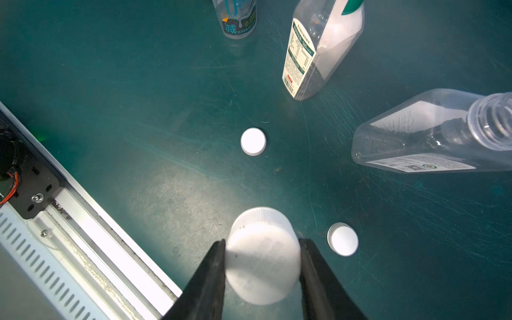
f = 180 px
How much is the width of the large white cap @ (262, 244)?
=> 1.4 inches
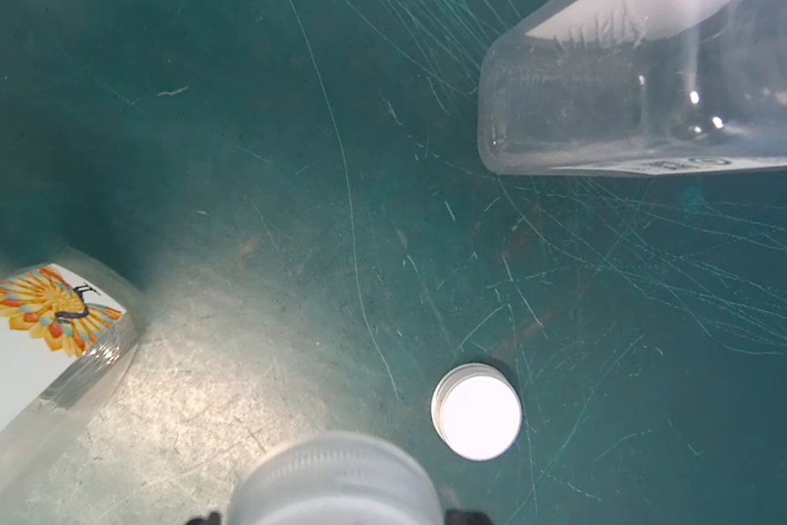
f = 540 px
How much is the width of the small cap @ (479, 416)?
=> 1.7 inches
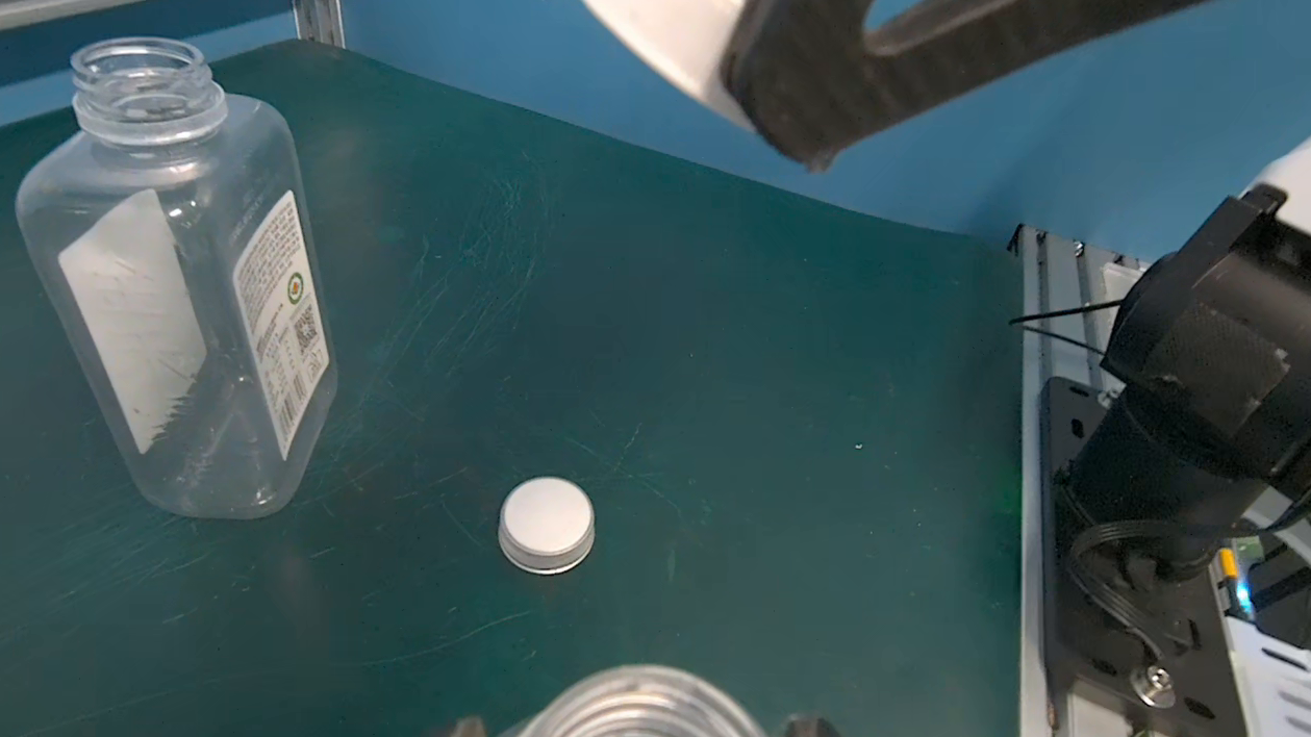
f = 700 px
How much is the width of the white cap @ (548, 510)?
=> 1.5 inches
